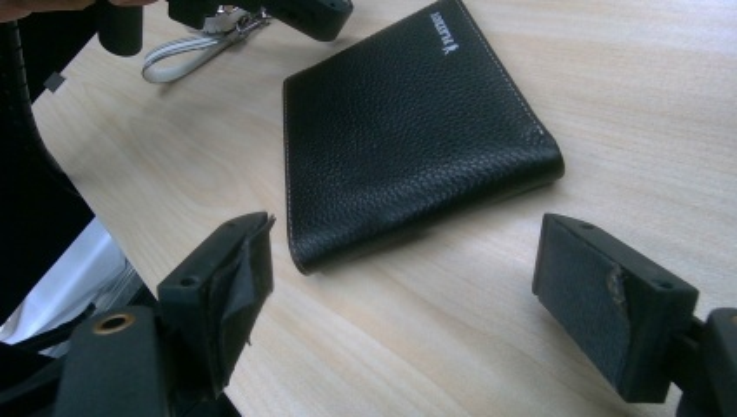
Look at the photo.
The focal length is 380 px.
Can the camera see the wallet right now? True or false?

True

